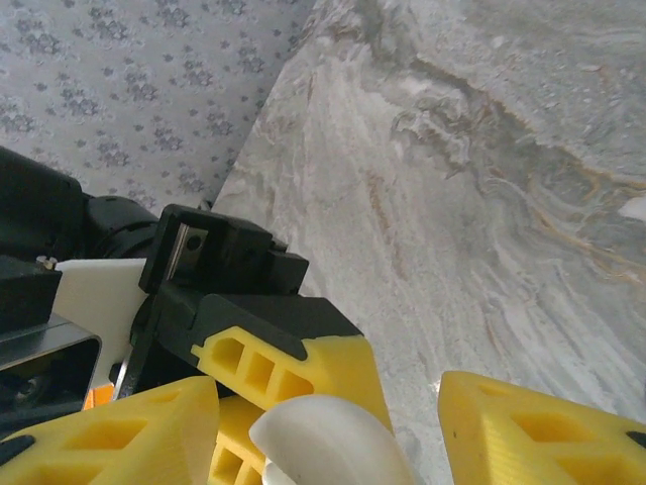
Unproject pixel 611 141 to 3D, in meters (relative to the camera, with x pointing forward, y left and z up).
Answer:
(0.235, -0.173, 0.061)

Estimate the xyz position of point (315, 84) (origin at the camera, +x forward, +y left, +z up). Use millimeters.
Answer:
(517, 12, 208)

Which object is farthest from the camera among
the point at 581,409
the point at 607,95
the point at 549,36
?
the point at 549,36

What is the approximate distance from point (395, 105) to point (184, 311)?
326 mm

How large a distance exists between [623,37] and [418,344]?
0.242 meters

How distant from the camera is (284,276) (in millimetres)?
173

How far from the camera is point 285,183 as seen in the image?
512 millimetres

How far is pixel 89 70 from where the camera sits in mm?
545

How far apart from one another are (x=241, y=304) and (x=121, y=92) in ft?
1.906

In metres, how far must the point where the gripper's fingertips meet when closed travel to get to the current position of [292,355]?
0.026

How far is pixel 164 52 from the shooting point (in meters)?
0.574

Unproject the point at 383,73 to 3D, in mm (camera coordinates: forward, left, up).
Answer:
(416, -62, 180)

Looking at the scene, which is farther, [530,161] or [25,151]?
[25,151]

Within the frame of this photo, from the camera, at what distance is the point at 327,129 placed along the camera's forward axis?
18.48 inches

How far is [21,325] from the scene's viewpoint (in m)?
0.101

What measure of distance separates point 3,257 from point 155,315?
0.047 meters

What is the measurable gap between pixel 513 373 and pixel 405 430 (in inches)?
3.72

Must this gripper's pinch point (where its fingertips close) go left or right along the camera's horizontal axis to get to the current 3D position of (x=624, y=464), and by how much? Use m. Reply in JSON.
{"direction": "right", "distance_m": 0.042}

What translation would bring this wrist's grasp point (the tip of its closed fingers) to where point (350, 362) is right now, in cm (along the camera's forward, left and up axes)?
(2.9, -0.7, -0.2)

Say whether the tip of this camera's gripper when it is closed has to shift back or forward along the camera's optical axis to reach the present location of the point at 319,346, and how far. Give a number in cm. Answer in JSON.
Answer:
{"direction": "forward", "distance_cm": 2.4}

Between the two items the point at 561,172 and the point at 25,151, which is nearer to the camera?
the point at 561,172

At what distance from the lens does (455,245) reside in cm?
29.8

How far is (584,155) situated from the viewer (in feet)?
0.800

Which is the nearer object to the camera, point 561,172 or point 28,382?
point 28,382

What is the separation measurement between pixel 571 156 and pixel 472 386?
0.229m

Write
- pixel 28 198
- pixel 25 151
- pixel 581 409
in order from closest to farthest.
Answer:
pixel 581 409 → pixel 28 198 → pixel 25 151

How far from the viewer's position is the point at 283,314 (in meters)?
0.130
